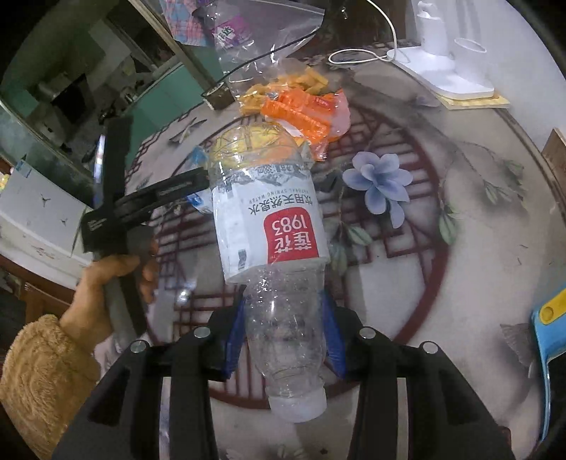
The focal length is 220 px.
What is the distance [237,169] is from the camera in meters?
0.12

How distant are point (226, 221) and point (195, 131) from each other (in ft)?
1.33

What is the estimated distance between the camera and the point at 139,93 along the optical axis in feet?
5.92

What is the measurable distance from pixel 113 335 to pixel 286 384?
169 millimetres

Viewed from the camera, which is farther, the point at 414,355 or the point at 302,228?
the point at 302,228

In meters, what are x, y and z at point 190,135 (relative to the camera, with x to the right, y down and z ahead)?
(-0.208, -0.229, 0.412)

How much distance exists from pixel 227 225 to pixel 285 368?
0.260ft

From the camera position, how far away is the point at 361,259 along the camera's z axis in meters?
0.18

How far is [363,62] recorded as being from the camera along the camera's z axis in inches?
11.95

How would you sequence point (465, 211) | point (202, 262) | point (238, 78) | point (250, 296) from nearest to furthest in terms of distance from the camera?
point (250, 296), point (465, 211), point (202, 262), point (238, 78)

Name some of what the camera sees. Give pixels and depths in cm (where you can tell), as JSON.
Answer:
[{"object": "fuzzy tan sleeve", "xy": [39, 364]}, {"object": "painted blue flower", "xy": [380, 184], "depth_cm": 19.5}, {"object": "white-and-red label", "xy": [272, 230], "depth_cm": 10.4}]

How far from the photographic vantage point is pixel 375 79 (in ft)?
0.88

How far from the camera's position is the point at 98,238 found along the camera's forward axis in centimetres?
12.1

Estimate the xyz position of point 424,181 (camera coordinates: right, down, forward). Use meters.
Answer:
(0.139, -0.056, 0.177)

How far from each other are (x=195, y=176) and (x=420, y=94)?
1.069 ft

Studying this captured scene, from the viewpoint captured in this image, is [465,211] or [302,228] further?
[465,211]

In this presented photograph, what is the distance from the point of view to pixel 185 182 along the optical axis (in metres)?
0.16

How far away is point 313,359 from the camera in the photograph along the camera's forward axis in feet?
0.31
